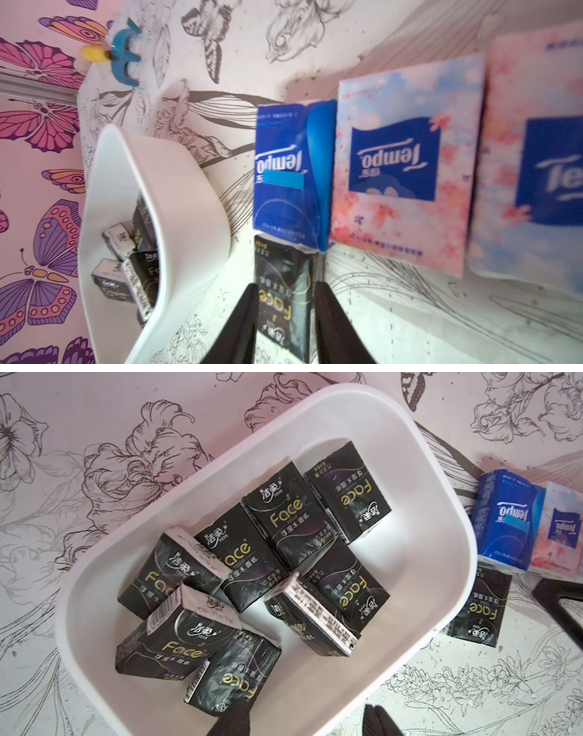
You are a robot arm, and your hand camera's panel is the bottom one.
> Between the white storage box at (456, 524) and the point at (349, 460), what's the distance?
Straight line: 0.09 meters.
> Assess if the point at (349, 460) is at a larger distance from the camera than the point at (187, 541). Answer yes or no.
Yes.
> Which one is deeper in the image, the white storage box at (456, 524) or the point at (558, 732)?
The point at (558, 732) is deeper.
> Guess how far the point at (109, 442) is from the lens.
It's roughly 0.22 meters from the lens.
